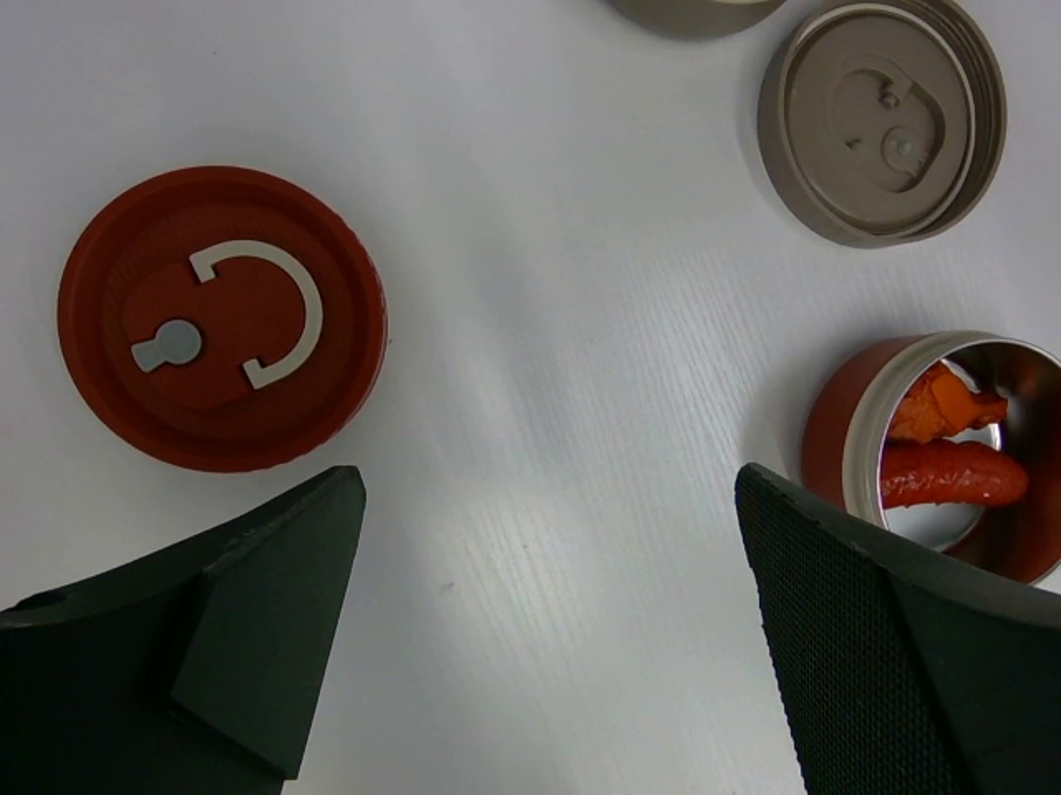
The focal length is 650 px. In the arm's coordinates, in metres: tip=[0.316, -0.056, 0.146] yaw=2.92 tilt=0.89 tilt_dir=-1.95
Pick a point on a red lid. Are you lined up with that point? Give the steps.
Red lid: at (222, 313)
Spot straight below the gripper: (491, 444)
Offset right in the picture ≈ -0.102 m
Offset up in the picture ≈ 0.052 m
Picture right, in the arm's axes = (cos(yaw), sin(yaw)) = (cos(2.92), sin(2.92)) = (-0.976, 0.220)
Picture up, in the arm's axes = (-sin(yaw), cos(yaw)) = (-0.220, -0.976)
Move = offset right · picture right + offset up · picture up = -0.102 · (-0.976, 0.220) + 0.052 · (-0.220, -0.976) = (0.088, -0.073) m
Target = tip + move = (0.316, -0.056) + (0.088, -0.073) = (0.404, -0.129) m
Length of the move = √(0.088² + (-0.073)²) = 0.114 m
Lined up (within 0.02 m)? 0.114 ≥ 0.02, so no
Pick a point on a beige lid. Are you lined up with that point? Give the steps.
Beige lid: at (882, 103)
Spot straight below the gripper: (491, 444)
Offset right in the picture ≈ 0.183 m
Offset up in the picture ≈ 0.156 m
Picture right, in the arm's axes = (cos(yaw), sin(yaw)) = (cos(2.92), sin(2.92)) = (-0.976, 0.220)
Picture up, in the arm's axes = (-sin(yaw), cos(yaw)) = (-0.220, -0.976)
Move = offset right · picture right + offset up · picture up = 0.183 · (-0.976, 0.220) + 0.156 · (-0.220, -0.976) = (-0.213, -0.112) m
Target = tip + move = (0.316, -0.056) + (-0.213, -0.112) = (0.103, -0.168) m
Length of the move = √((-0.213)² + (-0.112)²) = 0.241 m
Lined up (within 0.02 m)? 0.241 ≥ 0.02, so no
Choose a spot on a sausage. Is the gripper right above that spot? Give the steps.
Sausage: at (934, 472)
Spot straight below the gripper: (491, 444)
Offset right in the picture ≈ 0.189 m
Offset up in the picture ≈ -0.015 m
Picture right, in the arm's axes = (cos(yaw), sin(yaw)) = (cos(2.92), sin(2.92)) = (-0.976, 0.220)
Picture up, in the arm's axes = (-sin(yaw), cos(yaw)) = (-0.220, -0.976)
Move = offset right · picture right + offset up · picture up = 0.189 · (-0.976, 0.220) + (-0.015) · (-0.220, -0.976) = (-0.181, 0.056) m
Target = tip + move = (0.316, -0.056) + (-0.181, 0.056) = (0.135, 0.000) m
Length of the move = √((-0.181)² + 0.056²) = 0.189 m
Lined up (within 0.02 m)? 0.189 ≥ 0.02, so no
